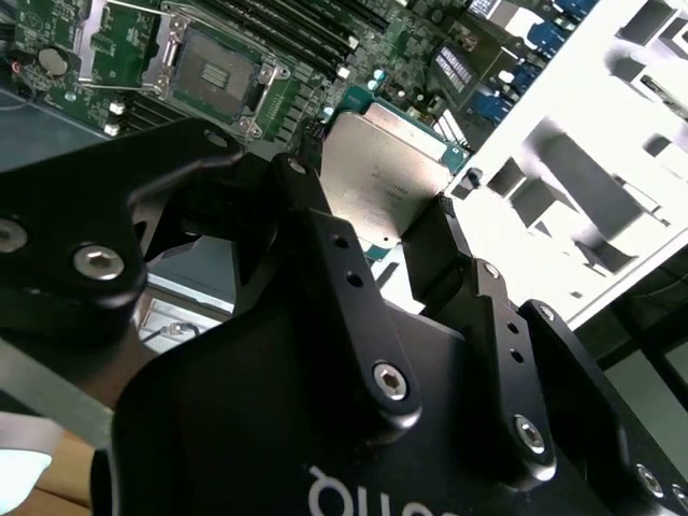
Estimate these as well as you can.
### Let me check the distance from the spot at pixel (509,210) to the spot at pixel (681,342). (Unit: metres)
roughly 1.280 metres

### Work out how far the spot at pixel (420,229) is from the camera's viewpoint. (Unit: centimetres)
Close to 15.3 centimetres.

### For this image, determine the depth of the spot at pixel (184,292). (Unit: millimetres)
I'd estimate 282 millimetres.

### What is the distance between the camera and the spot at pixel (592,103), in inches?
It's 14.5 inches away.

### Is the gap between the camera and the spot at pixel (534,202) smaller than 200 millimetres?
no

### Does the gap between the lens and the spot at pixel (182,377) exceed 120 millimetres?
no

